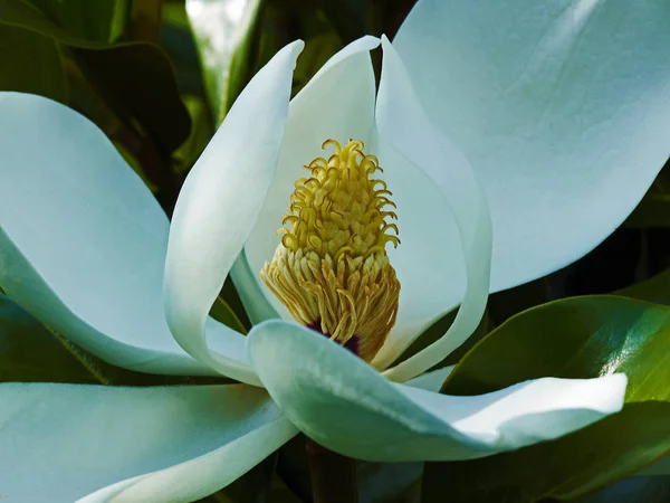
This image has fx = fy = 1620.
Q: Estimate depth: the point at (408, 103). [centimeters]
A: The picture puts the point at (408, 103) at a depth of 32.2cm.
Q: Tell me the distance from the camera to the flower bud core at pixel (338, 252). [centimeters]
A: The distance from the camera to the flower bud core at pixel (338, 252) comes out to 37.6cm.
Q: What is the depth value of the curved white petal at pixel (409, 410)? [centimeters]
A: Looking through the camera, the curved white petal at pixel (409, 410) is about 28.2cm away.
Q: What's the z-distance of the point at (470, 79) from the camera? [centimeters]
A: Measured from the camera, the point at (470, 79) is 39.2cm away.
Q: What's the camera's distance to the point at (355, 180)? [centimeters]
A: The distance between the lens and the point at (355, 180) is 37.3cm.
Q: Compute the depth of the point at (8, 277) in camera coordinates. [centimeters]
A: From the lens, the point at (8, 277) is about 33.4cm away.
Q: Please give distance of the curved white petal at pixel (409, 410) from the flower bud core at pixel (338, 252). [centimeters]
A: A straight line from the curved white petal at pixel (409, 410) to the flower bud core at pixel (338, 252) would be 9.9cm long.
